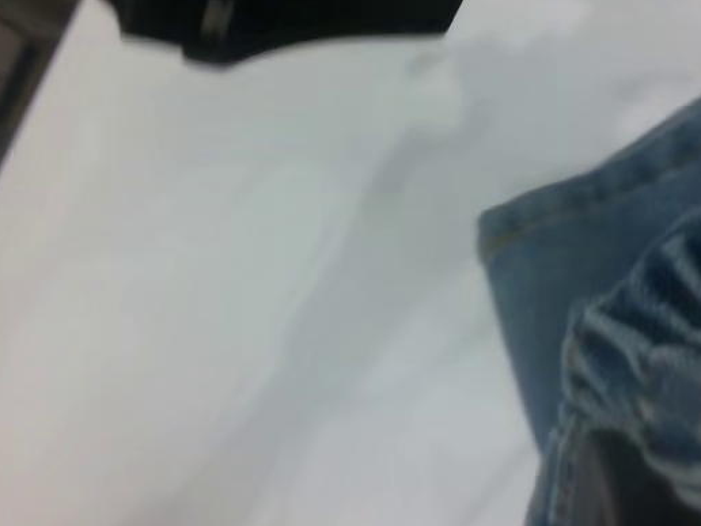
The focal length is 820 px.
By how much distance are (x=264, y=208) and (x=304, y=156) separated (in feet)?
0.123

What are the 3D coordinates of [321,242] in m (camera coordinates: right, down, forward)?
(-0.015, -0.010, 0.411)

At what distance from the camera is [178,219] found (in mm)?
512

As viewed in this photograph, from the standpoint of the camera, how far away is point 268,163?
0.463 m

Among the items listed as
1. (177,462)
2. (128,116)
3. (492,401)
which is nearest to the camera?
(492,401)

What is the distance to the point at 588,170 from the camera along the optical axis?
1.021ft

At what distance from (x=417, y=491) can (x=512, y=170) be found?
13.5cm

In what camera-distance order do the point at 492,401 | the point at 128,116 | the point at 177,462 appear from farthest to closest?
the point at 128,116 → the point at 177,462 → the point at 492,401

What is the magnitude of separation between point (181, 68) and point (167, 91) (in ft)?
0.061

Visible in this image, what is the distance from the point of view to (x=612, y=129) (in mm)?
315

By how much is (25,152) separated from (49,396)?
0.251 metres

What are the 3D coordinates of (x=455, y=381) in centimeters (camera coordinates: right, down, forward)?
(4.2, 4.7, 33.0)

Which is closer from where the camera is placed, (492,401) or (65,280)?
(492,401)

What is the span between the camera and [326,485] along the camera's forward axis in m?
0.360

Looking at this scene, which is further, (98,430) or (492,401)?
(98,430)

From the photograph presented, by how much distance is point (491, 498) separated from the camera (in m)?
0.303

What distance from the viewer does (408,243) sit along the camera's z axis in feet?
1.215

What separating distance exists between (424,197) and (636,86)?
10.2cm

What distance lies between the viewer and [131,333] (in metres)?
0.510

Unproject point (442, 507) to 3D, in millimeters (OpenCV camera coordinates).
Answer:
(35, 94, 316)

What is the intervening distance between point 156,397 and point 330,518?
0.158 metres

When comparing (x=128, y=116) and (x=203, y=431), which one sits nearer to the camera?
(x=203, y=431)

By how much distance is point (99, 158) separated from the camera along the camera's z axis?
0.611 metres
